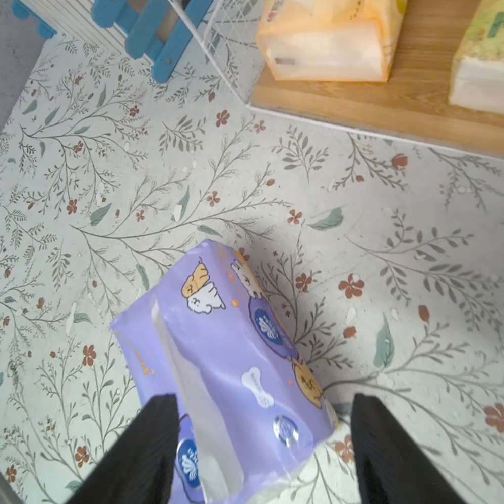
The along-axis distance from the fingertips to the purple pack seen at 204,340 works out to 9.5cm.
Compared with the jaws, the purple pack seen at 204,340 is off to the left.
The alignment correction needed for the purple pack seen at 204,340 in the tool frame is 3.7cm to the left and 6.6cm down.
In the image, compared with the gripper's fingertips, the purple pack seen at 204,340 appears higher.
